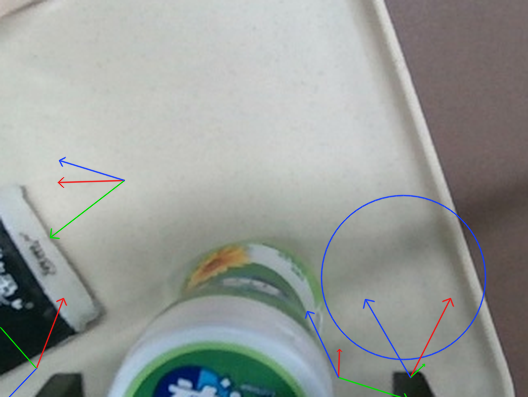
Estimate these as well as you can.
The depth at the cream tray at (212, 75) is 0.21 metres.
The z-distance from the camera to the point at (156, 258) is 0.22 metres.
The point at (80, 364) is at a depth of 0.23 metres.
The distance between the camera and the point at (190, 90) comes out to 0.21 metres.
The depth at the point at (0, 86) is 0.22 metres.
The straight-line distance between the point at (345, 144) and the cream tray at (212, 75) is 0.05 metres.
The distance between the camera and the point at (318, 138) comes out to 0.21 metres.
